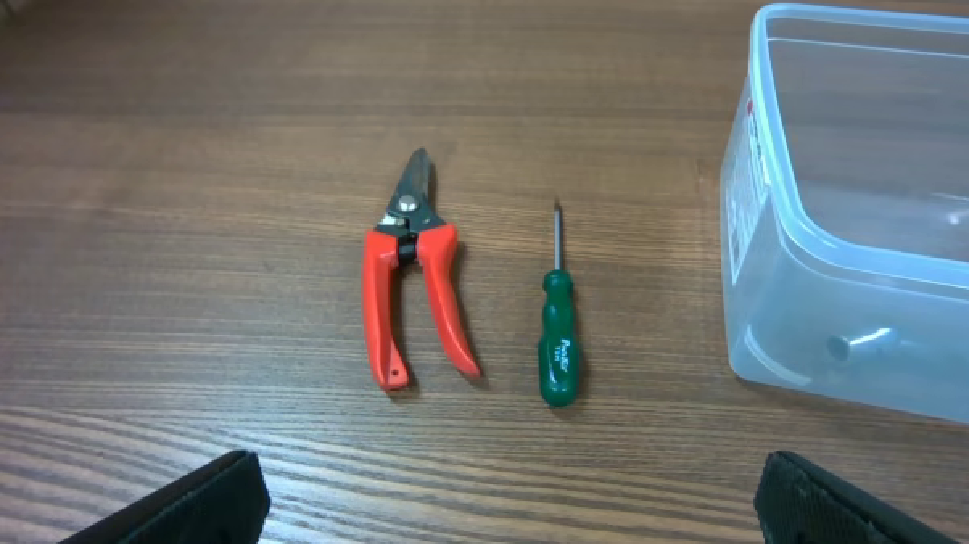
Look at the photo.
Operator: how far ahead of the gripper tips is the green screwdriver along its axis
(in cm) Format: JSON
Robot: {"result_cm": 13.7}
Operator: How far must I translate sideways so my jaws align with the green screwdriver? (in cm) Format: JSON Positive means right.
Robot: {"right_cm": 2.1}
